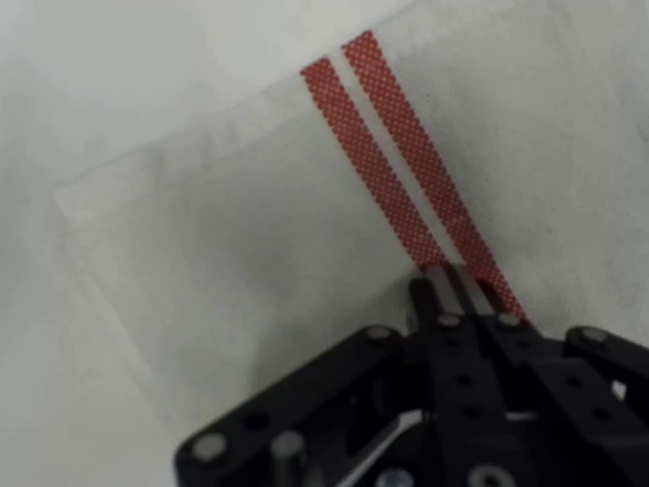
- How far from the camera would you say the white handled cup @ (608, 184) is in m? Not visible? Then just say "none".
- none
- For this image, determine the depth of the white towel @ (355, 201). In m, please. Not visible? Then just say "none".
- 0.168 m
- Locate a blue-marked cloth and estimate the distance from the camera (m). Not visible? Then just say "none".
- none
